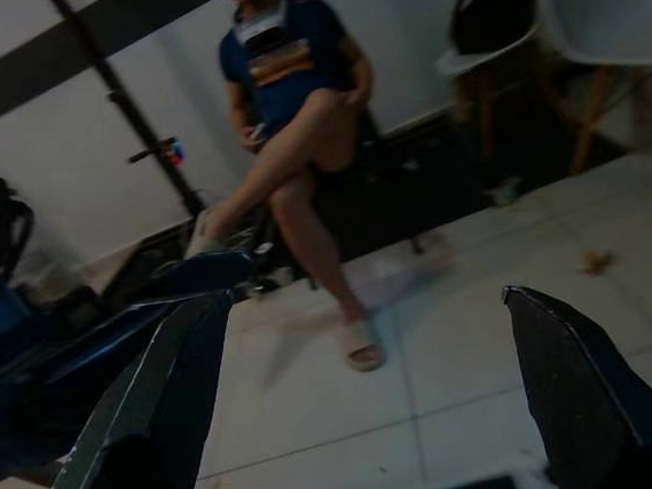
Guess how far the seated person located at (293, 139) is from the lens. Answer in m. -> Close to 1.133m.
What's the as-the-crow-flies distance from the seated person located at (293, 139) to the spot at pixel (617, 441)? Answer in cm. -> I'd say 111.0cm.
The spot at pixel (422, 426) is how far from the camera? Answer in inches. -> The depth is 40.7in.
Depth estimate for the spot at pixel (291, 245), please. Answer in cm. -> 125.9cm, roughly.
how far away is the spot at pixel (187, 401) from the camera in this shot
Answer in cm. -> Roughly 8.1cm.
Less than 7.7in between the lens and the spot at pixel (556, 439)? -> yes
